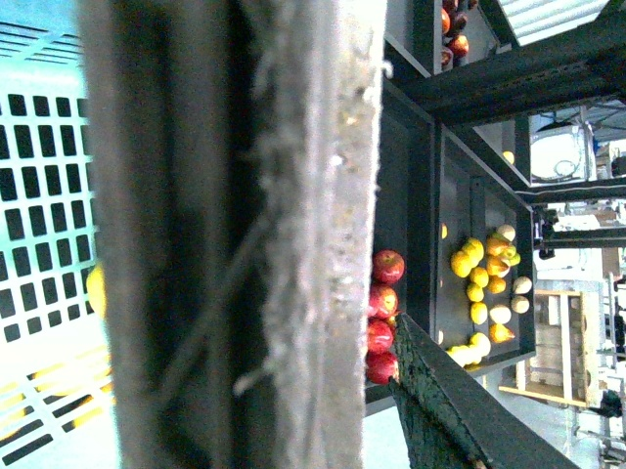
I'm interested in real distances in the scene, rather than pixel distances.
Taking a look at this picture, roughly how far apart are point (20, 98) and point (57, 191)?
0.211 ft

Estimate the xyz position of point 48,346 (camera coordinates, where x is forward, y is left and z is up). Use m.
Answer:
(0.282, 0.193, -0.078)

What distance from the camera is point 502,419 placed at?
0.214ft

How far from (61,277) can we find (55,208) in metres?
0.051

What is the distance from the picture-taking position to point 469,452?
0.207 feet

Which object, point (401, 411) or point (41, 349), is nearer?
point (401, 411)

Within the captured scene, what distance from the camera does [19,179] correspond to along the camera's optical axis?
260 mm

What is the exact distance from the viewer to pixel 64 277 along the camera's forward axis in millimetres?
289

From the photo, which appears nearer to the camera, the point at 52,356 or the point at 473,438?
the point at 473,438

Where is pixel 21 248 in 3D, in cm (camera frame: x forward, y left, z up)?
(26.7, 20.2, -0.6)

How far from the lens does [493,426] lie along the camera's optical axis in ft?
0.209

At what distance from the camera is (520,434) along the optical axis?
6.3 cm

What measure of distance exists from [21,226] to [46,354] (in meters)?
0.094

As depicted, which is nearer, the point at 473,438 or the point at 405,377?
the point at 473,438

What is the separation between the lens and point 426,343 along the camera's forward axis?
8.5 centimetres

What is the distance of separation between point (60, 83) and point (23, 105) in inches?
1.15

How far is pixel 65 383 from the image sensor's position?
11.16 inches

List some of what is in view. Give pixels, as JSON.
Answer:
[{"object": "blurred grey bar", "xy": [293, 234]}]
